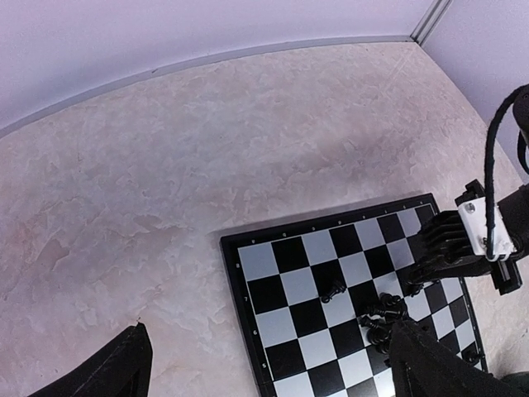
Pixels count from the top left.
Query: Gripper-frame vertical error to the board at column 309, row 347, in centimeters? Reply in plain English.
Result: Shift 14.2 cm down.
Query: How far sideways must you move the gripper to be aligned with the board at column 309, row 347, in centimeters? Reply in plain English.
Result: 4.0 cm to the right, approximately.
